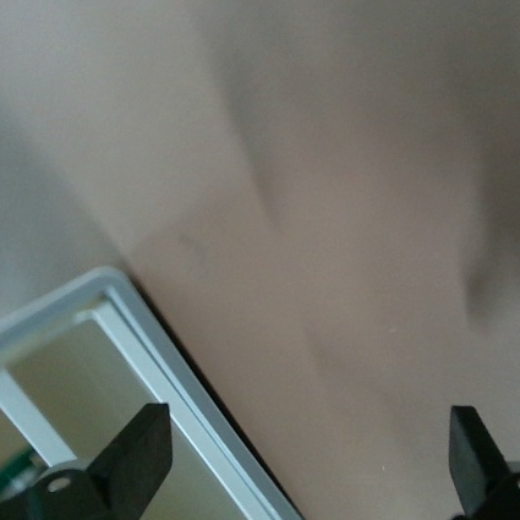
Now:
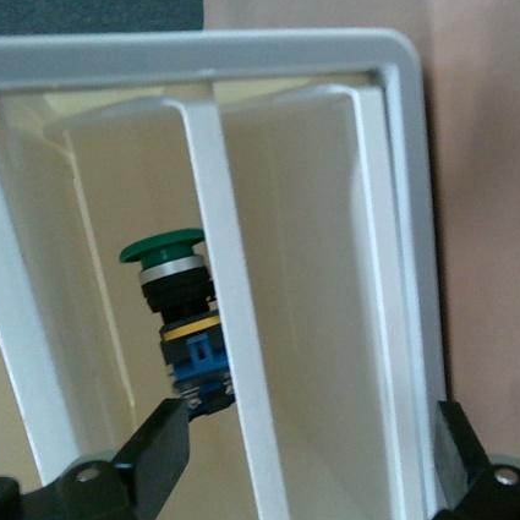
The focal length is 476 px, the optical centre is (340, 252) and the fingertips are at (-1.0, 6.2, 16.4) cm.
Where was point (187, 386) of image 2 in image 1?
out of view
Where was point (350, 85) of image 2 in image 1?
[89, 307]
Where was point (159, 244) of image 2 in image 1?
[1, 472]
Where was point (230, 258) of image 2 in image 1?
[56, 451]
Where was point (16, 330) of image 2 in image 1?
out of view
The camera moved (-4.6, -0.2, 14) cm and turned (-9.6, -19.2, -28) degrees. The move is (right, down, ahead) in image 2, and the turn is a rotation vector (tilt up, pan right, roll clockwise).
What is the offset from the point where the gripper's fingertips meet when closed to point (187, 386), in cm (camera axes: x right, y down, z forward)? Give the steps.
Match in image 1: out of view, so can't triangulate
Estimated depth ≈ 19.3 cm
Right of the camera = (x - centre x) * depth / focal length = (187 - 340) * 19.3 / 476 = -6.2 cm
Down from the camera = (y - centre y) * depth / focal length = (386 - 252) * 19.3 / 476 = 5.4 cm
Offset = (right, down, depth) - fingertips = (-6.2, 5.4, 19.3) - (-1.0, 6.2, 16.4) = (-5.2, -0.8, 2.9) cm
Between the fingers? no
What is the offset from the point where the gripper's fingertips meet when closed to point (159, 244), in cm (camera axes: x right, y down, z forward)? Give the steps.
Match in image 1: (1, 472)
Lens distortion: small, but there's too little parallax to triangulate reliably
Estimated depth ≈ 19.1 cm
Right of the camera = (x - centre x) * depth / focal length = (159 - 340) * 19.1 / 476 = -7.3 cm
Down from the camera = (y - centre y) * depth / focal length = (244 - 252) * 19.1 / 476 = -0.3 cm
Offset = (right, down, depth) - fingertips = (-7.3, -0.3, 19.1) - (-1.0, 6.2, 16.4) = (-6.3, -6.5, 2.7) cm
Between the fingers? no
